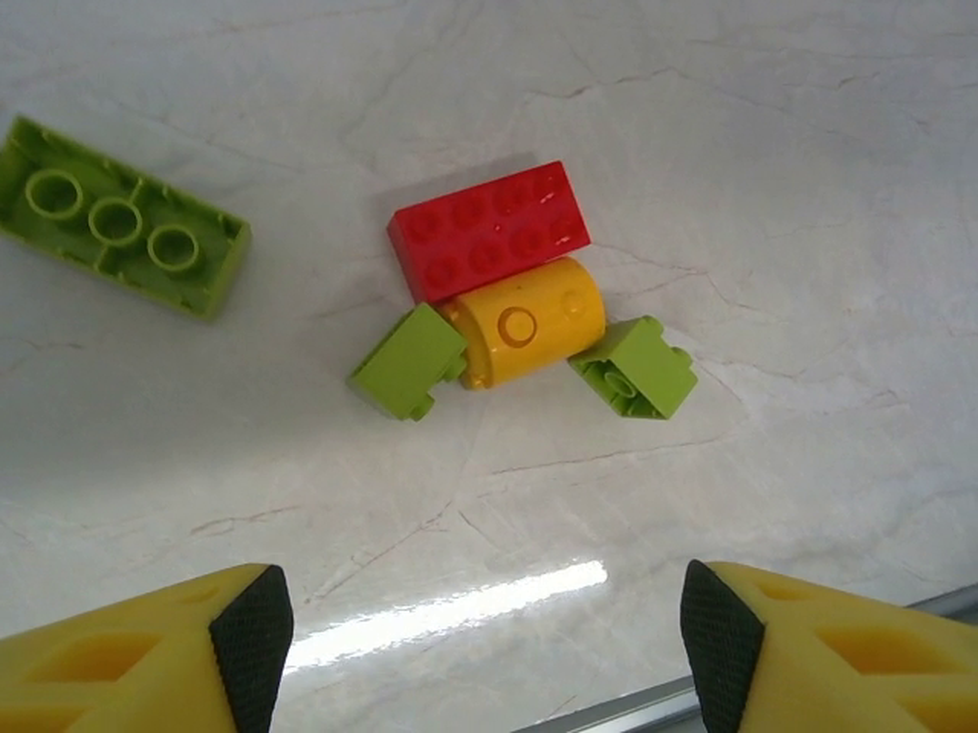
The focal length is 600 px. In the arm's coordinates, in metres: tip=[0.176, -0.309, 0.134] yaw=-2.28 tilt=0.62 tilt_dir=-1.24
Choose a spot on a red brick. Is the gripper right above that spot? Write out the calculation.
Red brick: pixel (489, 229)
Where the gripper would land: (365, 496)
Gap right in the image ~ 0.037 m
Gap up in the image ~ 0.089 m
Image right, in the arm's axes = (cos(yaw), sin(yaw)) = (cos(-2.28), sin(-2.28)) = (-0.651, -0.759)
Image up, in the arm's axes = (-sin(yaw), cos(yaw)) = (0.759, -0.651)
Move = gap right * image right + gap up * image up = 0.037 * (-0.651, -0.759) + 0.089 * (0.759, -0.651) = (0.043, -0.086) m
Target = tip + move = (0.176, -0.309) + (0.043, -0.086) = (0.219, -0.395) m
Length of the move = sqrt(0.043**2 + (-0.086)**2) = 0.096 m
Lined up (within 0.02 m)? 0.096 >= 0.02, so no
